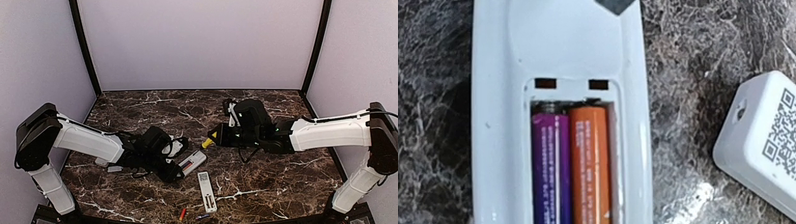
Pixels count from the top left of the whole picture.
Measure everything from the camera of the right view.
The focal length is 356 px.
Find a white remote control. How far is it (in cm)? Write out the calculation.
Pixel: (549, 60)
Endpoints: (471, 142), (650, 141)
Apparent span = √((650 − 471)² + (142 − 141)²) = 179 px
Actual span ≈ 4.6 cm
Depth = focal length × actual span / apparent span = 356 × 4.6 / 179 = 9.1 cm
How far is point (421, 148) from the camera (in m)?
0.101
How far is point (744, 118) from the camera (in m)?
0.102
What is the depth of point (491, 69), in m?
0.086
